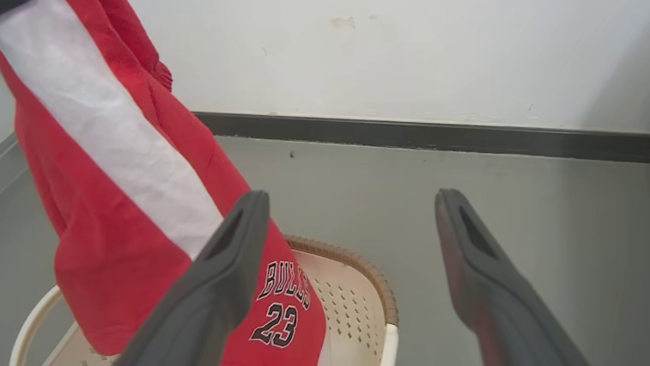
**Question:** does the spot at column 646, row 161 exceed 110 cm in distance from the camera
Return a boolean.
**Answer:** False

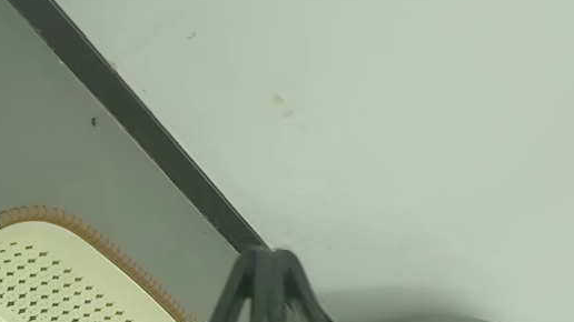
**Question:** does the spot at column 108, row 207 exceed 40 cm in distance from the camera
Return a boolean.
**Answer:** True

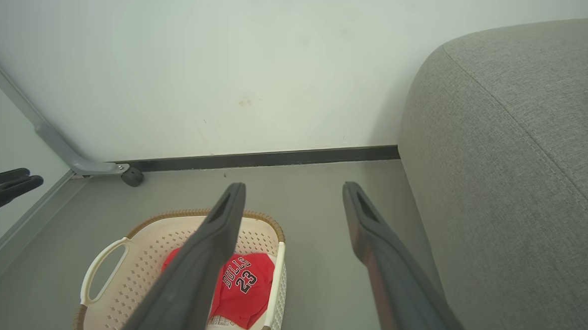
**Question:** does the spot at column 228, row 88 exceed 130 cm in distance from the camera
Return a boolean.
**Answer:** False

